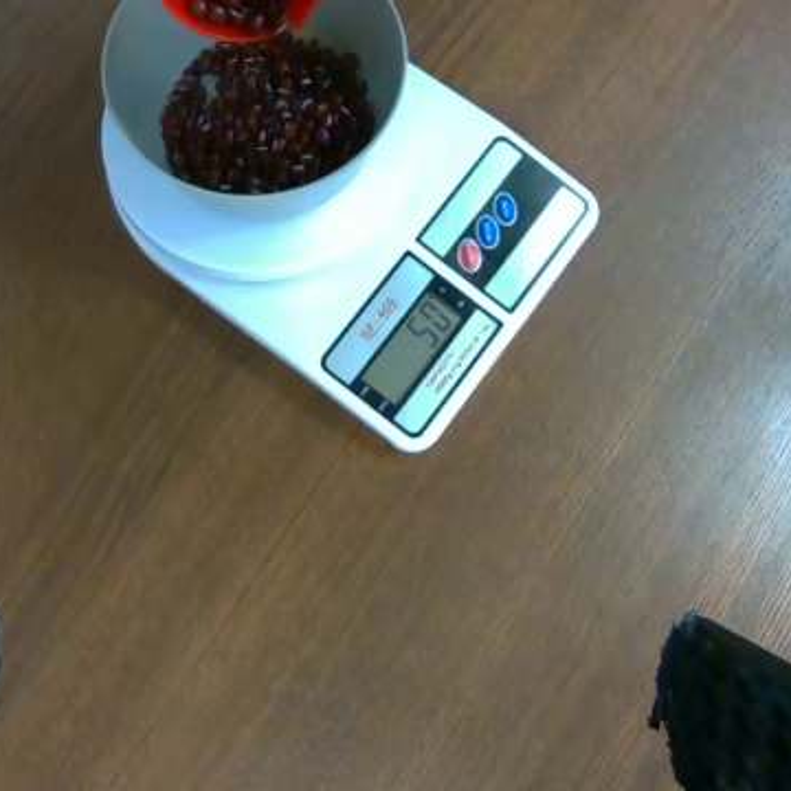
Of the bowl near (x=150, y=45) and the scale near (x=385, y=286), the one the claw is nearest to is the scale.
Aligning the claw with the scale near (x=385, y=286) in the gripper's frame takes 1 in right and 1 in down.
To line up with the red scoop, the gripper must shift left.
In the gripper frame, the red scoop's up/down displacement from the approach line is 3 in up.
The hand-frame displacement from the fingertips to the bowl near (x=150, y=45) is 3 in left, 3 in up and 11 in forward.
